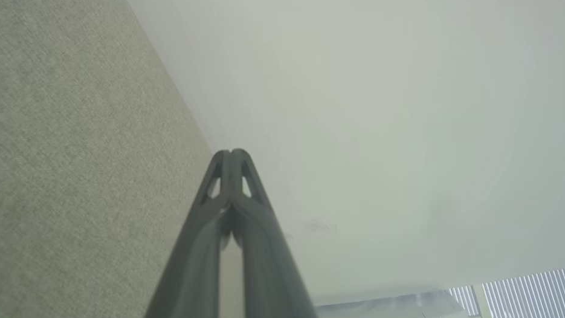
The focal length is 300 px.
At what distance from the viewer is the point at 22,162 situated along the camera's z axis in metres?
0.141

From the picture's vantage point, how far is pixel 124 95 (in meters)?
0.247

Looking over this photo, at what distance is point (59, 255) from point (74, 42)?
0.507 ft

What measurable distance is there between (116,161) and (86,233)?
0.201 feet

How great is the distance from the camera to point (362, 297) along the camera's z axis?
121.1cm

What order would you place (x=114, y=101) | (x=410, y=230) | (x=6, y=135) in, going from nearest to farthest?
(x=6, y=135) → (x=114, y=101) → (x=410, y=230)

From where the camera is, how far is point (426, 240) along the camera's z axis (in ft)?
3.266

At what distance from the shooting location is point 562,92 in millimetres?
670

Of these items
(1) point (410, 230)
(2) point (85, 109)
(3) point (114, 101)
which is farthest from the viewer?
(1) point (410, 230)

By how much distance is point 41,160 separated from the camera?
0.153 metres

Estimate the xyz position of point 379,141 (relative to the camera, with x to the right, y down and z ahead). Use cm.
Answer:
(22.9, -4.3, 73.8)

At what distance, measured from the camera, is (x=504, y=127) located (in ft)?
2.405

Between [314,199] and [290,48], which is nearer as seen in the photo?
[290,48]

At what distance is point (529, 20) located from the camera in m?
0.574

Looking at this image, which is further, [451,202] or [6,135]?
[451,202]

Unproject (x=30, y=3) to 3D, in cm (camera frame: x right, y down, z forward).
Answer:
(-16.6, -10.3, 16.4)

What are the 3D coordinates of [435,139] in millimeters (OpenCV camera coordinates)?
(360, -49, 744)

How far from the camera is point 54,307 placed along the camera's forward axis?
146mm

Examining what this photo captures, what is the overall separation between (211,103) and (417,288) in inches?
40.44

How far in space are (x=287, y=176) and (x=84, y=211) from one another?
63.2 centimetres

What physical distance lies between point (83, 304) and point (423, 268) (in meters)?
1.131

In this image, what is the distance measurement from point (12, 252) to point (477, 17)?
2.387 ft

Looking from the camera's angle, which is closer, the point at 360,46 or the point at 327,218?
the point at 360,46
